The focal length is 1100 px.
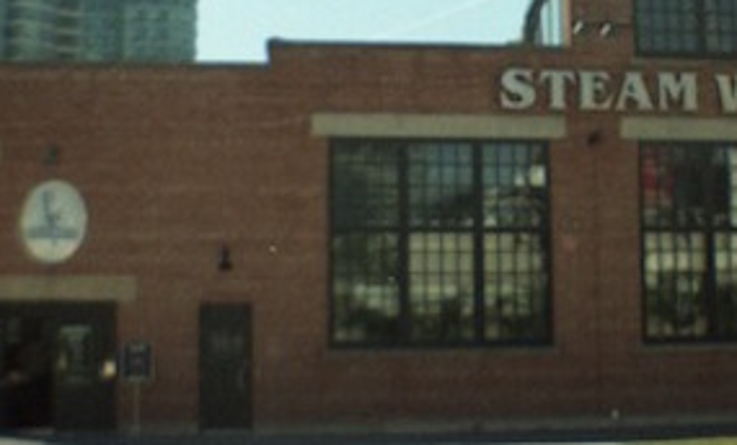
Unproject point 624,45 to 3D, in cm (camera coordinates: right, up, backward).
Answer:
(533, 368, -2244)

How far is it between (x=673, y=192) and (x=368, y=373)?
727 cm

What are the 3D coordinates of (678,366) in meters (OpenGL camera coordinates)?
(6.25, -2.88, -22.04)

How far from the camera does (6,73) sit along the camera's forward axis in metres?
21.9

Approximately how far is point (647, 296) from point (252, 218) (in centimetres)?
808

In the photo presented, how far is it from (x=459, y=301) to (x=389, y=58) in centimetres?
505

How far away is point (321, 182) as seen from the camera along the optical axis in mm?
21782

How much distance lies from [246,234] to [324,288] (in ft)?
6.00

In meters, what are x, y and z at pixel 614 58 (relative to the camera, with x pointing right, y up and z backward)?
(5.09, 3.40, -22.38)

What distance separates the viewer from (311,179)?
21.8 m

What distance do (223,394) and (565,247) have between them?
7.23 metres

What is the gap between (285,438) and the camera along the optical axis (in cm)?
2030

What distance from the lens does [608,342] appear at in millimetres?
21900

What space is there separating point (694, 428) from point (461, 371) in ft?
14.8

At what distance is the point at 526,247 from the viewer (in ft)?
72.7

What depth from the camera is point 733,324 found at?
73.7ft

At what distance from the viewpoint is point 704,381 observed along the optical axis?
22108mm

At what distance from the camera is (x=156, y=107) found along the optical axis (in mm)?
21833
